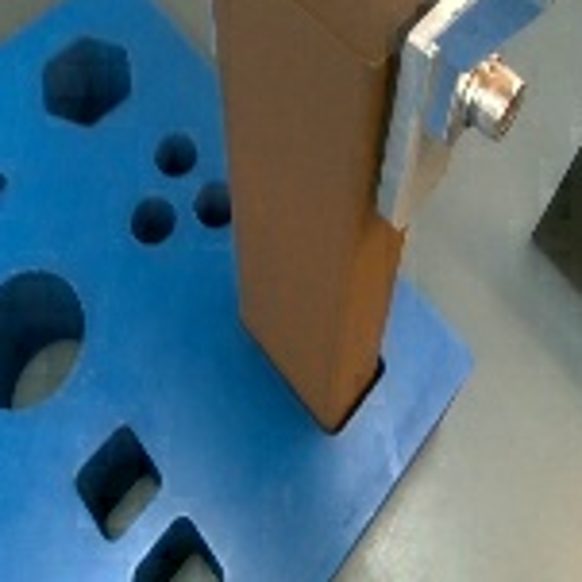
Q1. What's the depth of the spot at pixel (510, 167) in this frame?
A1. 32 centimeters

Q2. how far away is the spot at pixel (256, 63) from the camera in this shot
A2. 13 centimeters

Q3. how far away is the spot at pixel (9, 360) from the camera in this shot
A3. 25 centimeters

